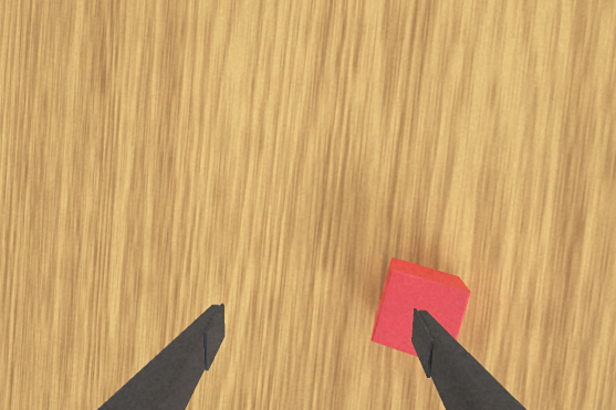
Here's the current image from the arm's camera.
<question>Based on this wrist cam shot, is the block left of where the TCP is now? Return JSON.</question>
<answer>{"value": false}</answer>
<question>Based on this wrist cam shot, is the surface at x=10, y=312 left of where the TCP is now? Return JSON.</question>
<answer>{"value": true}</answer>
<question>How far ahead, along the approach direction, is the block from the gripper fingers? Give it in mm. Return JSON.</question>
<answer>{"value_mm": 55}</answer>
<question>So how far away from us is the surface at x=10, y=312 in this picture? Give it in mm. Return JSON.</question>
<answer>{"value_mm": 303}</answer>
